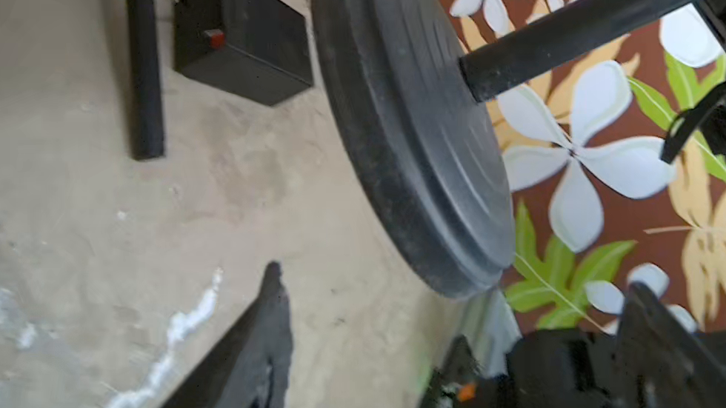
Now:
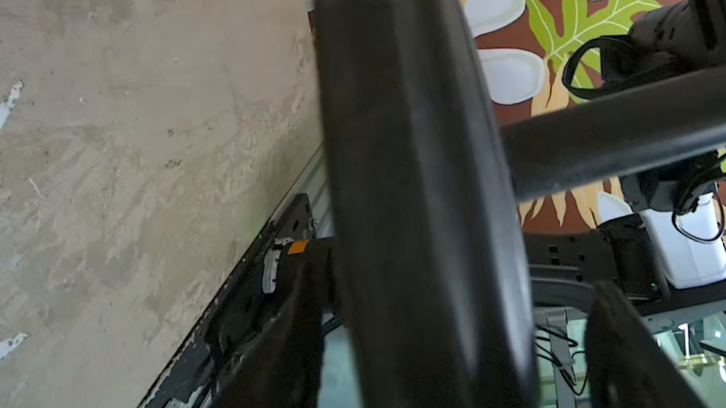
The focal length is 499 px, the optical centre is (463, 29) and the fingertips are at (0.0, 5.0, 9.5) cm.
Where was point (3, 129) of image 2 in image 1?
[213, 309]
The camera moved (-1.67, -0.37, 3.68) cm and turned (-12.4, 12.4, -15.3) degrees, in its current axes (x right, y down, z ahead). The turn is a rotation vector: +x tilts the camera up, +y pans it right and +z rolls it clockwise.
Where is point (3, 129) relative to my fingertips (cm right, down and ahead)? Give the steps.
Same point in image 1: (213, 309)
Lens distortion: small, but non-square pixels can throw off triangulation
Depth ≈ 24.3 cm
Right of the camera ≈ -22.5 cm
Down from the camera ≈ 4.6 cm
Offset = (right, down, depth) − fingertips = (-22.5, 4.6, 24.3) − (0.0, 5.0, 9.5) = (-22.5, -0.4, 14.8) cm
Would the fingertips close on that exact spot? no
